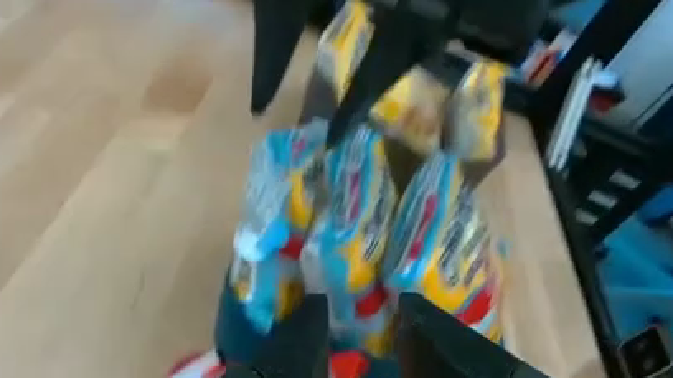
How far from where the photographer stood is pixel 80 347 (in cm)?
30.1

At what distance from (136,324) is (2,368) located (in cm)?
7.6

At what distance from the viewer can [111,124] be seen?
44.7cm

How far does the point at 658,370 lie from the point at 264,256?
0.361m

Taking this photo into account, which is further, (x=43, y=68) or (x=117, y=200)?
(x=43, y=68)

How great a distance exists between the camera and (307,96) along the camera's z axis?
0.528 m

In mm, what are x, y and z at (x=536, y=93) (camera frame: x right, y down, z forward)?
(293, -139, 807)

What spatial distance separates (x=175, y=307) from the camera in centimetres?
34.7

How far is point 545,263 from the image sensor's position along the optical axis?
0.560 meters

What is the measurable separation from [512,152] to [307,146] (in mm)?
508

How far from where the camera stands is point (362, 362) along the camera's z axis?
0.252 metres

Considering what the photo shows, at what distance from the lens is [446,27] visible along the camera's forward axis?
10.12 inches

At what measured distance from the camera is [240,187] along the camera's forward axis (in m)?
0.455

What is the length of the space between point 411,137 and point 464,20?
283 mm

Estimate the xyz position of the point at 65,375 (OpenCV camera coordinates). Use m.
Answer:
(-0.153, 0.105, 0.286)

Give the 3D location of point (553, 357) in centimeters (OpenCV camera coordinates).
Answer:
(18.7, 14.6, 46.1)

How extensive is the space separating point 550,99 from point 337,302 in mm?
631

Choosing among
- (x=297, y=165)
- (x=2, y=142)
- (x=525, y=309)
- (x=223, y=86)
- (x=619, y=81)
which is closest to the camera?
(x=297, y=165)

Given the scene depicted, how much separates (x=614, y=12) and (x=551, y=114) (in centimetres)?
15.2

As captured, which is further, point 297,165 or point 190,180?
point 190,180

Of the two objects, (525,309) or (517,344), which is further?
(525,309)

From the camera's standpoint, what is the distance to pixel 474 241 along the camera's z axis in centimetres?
32.0

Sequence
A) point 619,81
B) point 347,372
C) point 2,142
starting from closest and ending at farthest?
point 347,372, point 2,142, point 619,81
